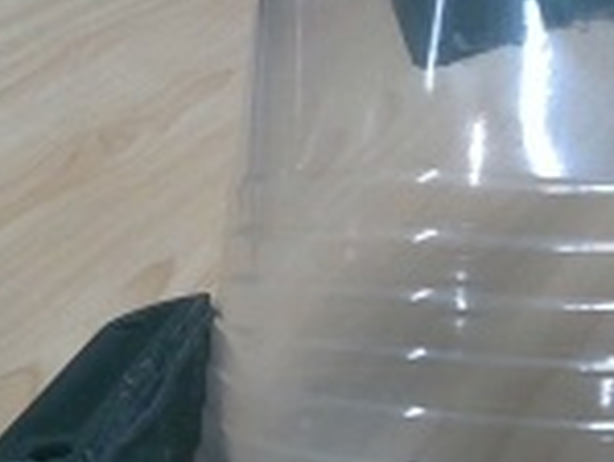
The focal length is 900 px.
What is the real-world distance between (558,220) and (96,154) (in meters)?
0.25

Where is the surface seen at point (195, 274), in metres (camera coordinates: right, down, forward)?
(-0.031, 0.013, 0.258)

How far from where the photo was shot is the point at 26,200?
0.957 ft

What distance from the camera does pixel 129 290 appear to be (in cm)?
25.5

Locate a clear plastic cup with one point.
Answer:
(546, 336)

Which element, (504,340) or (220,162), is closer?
(504,340)

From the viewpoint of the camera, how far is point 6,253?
271 mm

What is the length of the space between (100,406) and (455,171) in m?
0.04

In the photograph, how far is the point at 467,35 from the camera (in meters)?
0.08

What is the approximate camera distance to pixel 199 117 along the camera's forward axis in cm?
32.8

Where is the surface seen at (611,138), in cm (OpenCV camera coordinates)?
(2.7, -0.8, 7.9)

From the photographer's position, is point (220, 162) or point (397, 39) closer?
point (397, 39)

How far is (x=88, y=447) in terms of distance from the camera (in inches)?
2.89

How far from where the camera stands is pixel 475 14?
84 millimetres

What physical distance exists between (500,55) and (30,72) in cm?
30.2

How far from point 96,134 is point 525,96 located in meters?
0.26

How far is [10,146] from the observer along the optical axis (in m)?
0.32
